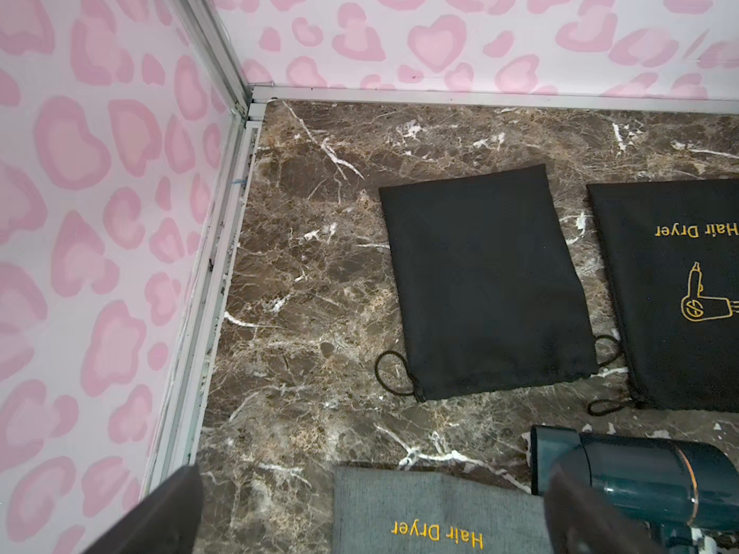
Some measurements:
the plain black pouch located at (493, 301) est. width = 7.9 in
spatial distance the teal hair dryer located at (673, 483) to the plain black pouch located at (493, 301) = 8.1 in
